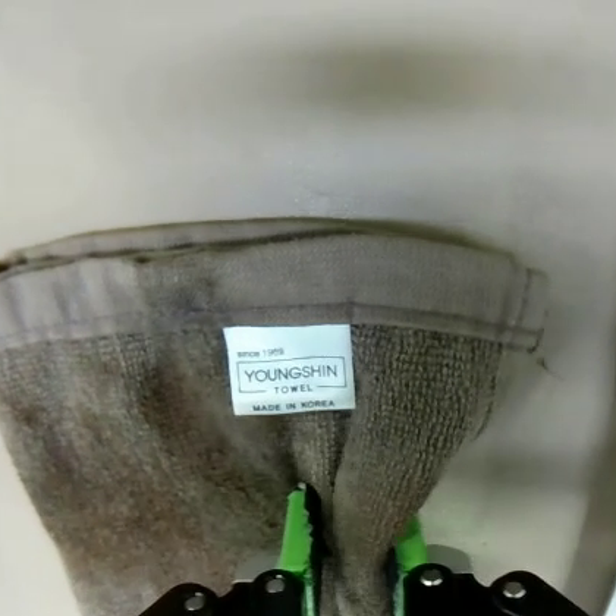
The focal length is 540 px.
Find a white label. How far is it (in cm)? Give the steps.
Location: (285, 370)
Opposite edges: (229, 371), (352, 368)
Apparent size = √((352 − 229)² + (371 − 368)²) = 123 px
Actual size ≈ 3.0 cm
Distance from the camera = focal length × actual size / apparent size = 540 × 3.0 / 123 = 13.2 cm
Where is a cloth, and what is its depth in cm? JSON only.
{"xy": [159, 490], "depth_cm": 14.8}
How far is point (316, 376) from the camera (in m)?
0.13
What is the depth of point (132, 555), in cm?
15.8
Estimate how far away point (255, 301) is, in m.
0.12
